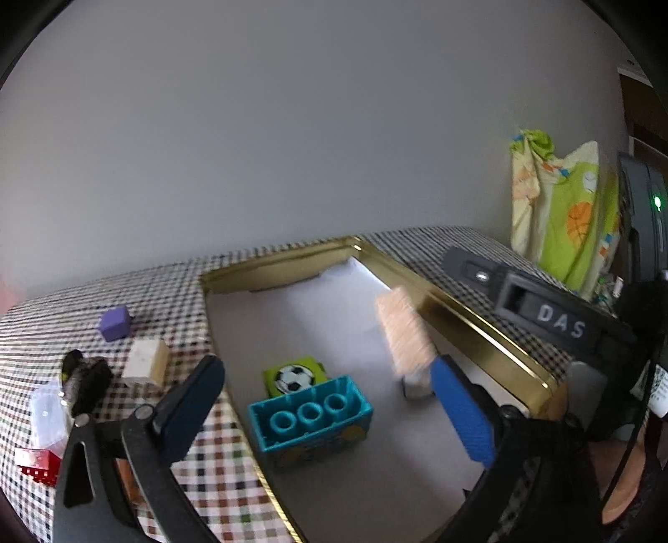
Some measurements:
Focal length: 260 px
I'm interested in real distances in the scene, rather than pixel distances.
**How distant is pixel (539, 206) from pixel (475, 171)? A rough figure will do.**
243mm

**What's the distance from my viewpoint to the green football block at (294, 376)? A rough figure will do.**
165mm

**What's the straight distance from the green football block at (294, 376) over to pixel (523, 218)? A rough figure will do.**
659mm

**depth from camera for pixel (425, 495)
A rough figure will do.**
116mm

**Estimate the real-world distance between pixel (301, 234) and pixel (363, 145). A rough figure will do.**
195mm

**How far off is pixel (475, 171) from whoever took this picture? A rough figure will do.**
490mm

**Tell me the distance from the viewpoint to pixel (244, 118). A rough figure will do.**
317mm

**Find the real distance, not the image one, between pixel (425, 495) and pixel (244, 118). A rough figure will do.**
479mm

